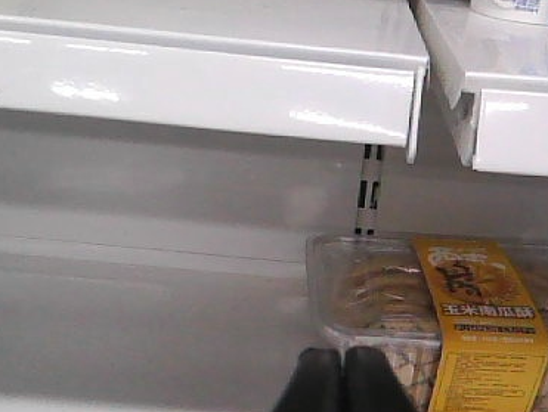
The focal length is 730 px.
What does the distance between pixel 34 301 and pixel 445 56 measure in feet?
1.584

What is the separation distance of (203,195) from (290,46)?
1.371 ft

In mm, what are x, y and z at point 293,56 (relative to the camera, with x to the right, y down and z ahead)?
(8, -57, 280)

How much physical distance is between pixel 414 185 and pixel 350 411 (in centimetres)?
58.2

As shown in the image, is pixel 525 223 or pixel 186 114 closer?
pixel 186 114

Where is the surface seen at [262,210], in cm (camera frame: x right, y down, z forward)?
(-1.0, 0.5, 68.9)

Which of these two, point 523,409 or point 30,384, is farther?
point 30,384

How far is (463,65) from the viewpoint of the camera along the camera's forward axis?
26.6 cm

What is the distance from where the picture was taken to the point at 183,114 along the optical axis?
28.3 cm

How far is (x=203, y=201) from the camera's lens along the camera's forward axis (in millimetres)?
692

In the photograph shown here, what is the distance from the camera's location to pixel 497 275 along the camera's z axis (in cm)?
54.0

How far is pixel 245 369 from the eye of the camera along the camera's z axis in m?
0.582

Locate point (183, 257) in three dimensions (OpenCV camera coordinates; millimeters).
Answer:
(-86, 50, 715)

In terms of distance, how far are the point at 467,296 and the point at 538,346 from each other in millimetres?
63

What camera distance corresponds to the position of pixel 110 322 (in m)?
0.636

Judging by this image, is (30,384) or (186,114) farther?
(30,384)

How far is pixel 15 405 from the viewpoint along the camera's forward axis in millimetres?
538

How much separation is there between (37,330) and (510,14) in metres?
0.453

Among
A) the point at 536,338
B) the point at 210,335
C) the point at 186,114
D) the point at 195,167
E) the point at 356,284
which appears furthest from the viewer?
the point at 195,167

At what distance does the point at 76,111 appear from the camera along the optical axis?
0.934ft

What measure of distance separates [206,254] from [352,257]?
0.183 metres

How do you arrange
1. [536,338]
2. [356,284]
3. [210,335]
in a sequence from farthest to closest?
[210,335] → [356,284] → [536,338]

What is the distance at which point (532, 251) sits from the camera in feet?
1.947
